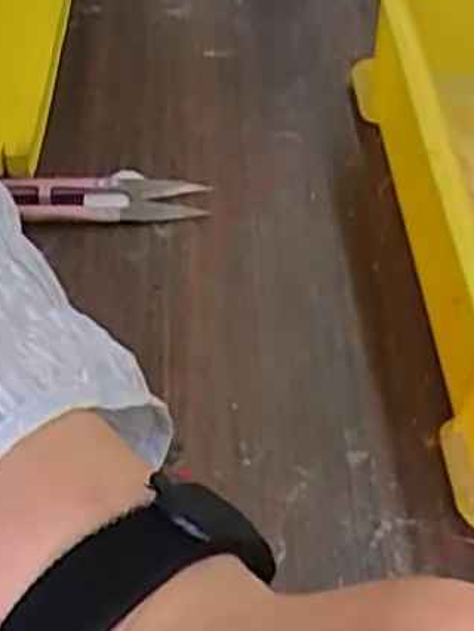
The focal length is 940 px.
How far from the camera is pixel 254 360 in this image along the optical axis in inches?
13.93

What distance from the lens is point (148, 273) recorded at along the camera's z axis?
369 mm

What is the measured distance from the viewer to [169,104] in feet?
1.43

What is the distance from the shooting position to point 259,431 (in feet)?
1.09

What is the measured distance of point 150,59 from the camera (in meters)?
0.45

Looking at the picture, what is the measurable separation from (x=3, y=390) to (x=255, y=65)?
0.26 meters

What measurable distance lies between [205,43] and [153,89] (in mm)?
35

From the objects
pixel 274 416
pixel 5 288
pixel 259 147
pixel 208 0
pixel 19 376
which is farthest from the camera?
pixel 208 0

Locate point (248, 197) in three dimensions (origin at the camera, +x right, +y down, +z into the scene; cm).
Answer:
(0.5, -5.1, 40.5)

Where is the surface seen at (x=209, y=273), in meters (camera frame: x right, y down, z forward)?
(-0.011, -0.017, 0.379)

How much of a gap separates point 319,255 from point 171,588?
0.20m

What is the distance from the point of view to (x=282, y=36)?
1.507 feet

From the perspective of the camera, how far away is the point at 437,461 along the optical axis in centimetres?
33.0

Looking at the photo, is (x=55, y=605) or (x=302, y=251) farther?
(x=302, y=251)

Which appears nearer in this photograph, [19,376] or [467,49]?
[19,376]

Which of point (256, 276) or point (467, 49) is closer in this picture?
point (256, 276)

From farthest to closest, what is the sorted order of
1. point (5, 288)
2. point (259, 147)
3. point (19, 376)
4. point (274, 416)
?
point (259, 147), point (274, 416), point (5, 288), point (19, 376)

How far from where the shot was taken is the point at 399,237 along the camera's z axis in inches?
14.14

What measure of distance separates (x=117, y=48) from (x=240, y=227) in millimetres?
123

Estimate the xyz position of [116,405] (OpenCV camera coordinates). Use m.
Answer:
(-0.034, 0.026, 0.268)

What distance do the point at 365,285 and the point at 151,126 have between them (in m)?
0.12

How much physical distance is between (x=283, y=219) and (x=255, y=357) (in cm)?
7.1

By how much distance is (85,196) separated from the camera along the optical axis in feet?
1.28
